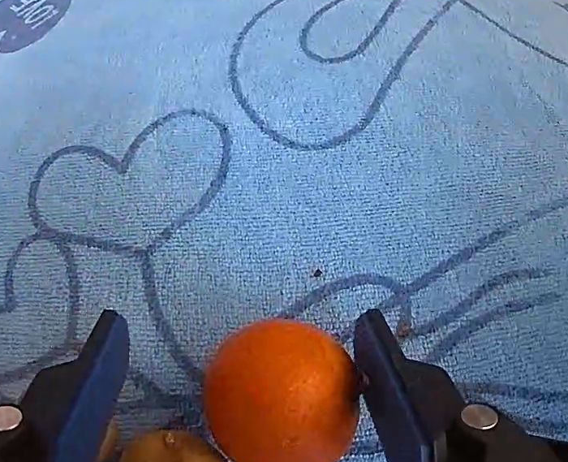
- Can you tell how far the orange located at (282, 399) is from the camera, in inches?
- 3.9in
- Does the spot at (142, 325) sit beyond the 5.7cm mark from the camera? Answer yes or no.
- Yes
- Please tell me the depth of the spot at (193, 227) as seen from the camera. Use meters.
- 0.159m
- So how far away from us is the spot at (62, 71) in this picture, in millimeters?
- 209mm
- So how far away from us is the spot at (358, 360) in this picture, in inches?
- 4.4in
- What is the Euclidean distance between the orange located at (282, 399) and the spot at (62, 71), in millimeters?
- 187mm
